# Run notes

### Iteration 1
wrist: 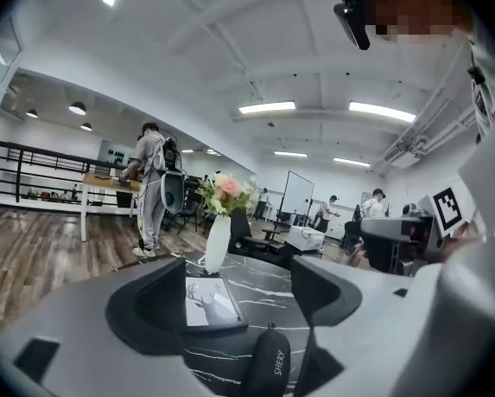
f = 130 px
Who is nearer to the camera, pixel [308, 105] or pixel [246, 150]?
pixel [308, 105]
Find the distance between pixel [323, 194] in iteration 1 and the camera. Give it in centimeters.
492 centimeters
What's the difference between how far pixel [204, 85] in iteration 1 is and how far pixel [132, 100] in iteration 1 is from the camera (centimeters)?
114 centimeters

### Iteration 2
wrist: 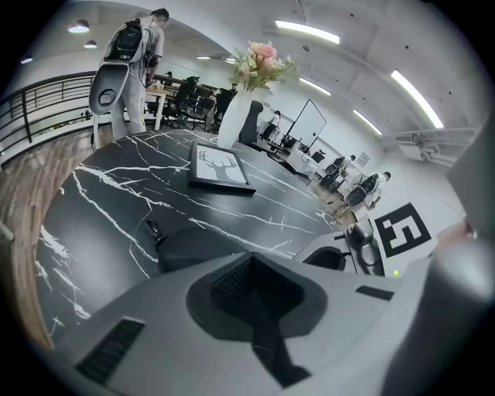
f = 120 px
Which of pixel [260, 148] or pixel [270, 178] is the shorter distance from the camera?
pixel [270, 178]
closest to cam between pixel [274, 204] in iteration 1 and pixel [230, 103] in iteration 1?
pixel [230, 103] in iteration 1

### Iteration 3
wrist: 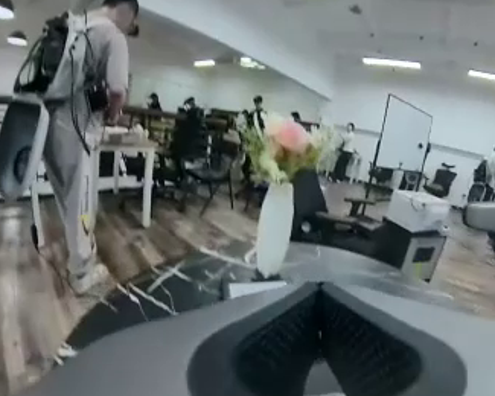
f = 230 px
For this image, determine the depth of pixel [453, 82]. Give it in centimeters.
333 centimeters
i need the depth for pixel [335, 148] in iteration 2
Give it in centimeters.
413 centimeters
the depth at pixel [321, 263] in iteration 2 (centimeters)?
14 centimeters
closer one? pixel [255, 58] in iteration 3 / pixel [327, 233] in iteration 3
pixel [327, 233] in iteration 3
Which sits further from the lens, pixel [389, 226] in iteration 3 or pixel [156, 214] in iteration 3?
pixel [156, 214] in iteration 3
